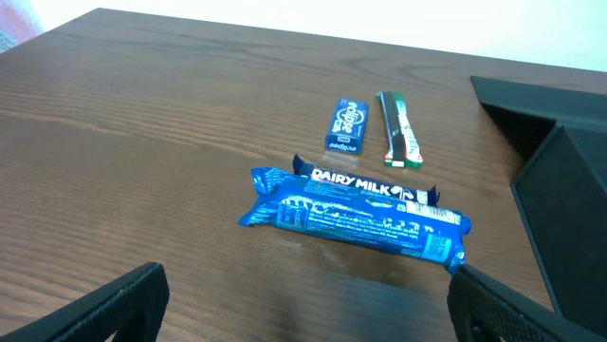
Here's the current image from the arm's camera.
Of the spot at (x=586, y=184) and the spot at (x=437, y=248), the spot at (x=437, y=248) is lower.
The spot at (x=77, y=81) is 0 mm above the table.
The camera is 229 mm above the table.
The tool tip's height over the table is 138 mm.
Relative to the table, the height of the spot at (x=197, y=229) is 0 mm.
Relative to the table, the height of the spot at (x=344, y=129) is 23 mm.
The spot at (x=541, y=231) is 20 mm above the table.
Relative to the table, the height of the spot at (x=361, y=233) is 24 mm.
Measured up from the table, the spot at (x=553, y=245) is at 26 mm.
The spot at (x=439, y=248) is 28 mm above the table.
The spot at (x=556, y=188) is 52 mm above the table.
